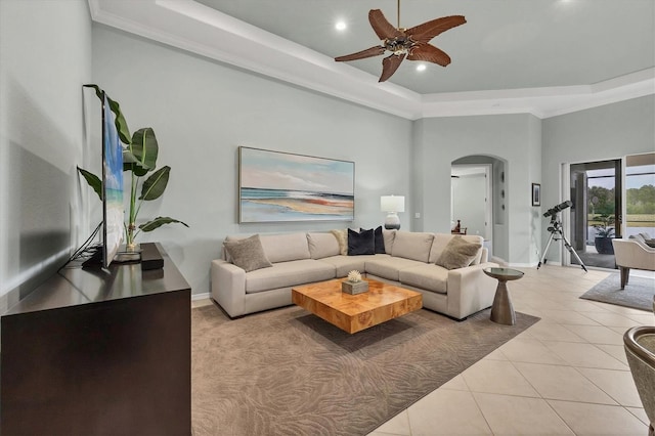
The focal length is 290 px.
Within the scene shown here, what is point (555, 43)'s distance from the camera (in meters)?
4.09

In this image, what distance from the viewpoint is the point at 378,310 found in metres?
2.56

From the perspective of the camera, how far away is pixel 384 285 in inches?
130

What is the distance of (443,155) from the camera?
629 centimetres

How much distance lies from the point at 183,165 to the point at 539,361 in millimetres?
4276

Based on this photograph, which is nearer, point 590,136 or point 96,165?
point 96,165

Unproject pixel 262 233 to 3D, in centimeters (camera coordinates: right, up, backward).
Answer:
(-99, -24, -437)

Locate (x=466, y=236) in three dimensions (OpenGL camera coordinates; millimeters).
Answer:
(1773, -242, -3666)

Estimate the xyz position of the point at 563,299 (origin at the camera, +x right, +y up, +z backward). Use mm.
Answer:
(3253, -1122, -3953)

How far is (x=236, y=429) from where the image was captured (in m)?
1.63

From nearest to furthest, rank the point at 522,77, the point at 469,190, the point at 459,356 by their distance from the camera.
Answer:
the point at 459,356, the point at 522,77, the point at 469,190

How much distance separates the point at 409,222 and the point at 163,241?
16.0ft

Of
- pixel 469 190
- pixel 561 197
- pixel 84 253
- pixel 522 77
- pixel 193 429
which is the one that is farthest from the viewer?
pixel 469 190

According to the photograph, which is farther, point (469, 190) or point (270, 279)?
point (469, 190)

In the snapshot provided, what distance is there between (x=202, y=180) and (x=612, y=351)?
469cm

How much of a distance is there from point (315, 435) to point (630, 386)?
2.25m

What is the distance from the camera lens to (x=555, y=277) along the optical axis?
520 cm

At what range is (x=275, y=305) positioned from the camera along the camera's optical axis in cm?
343

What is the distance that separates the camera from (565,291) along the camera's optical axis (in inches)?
171

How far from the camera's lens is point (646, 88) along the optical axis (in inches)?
201

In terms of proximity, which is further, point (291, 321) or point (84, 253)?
point (291, 321)

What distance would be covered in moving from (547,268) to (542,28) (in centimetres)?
457

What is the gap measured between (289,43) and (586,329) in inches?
194
